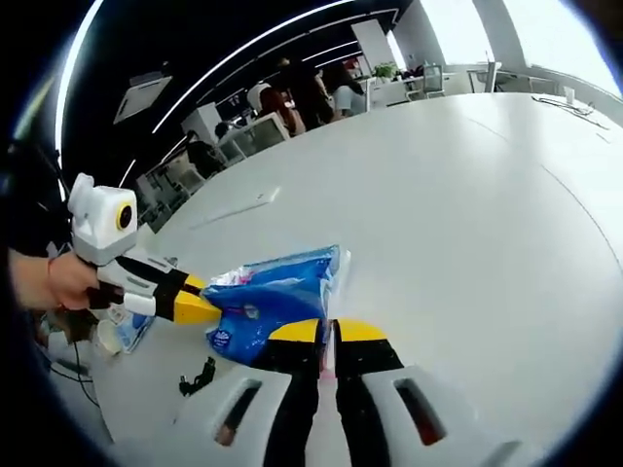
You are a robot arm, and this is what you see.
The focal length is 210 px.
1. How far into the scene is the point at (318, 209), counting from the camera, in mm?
274
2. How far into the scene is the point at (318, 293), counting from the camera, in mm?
129
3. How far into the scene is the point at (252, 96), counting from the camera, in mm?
2175
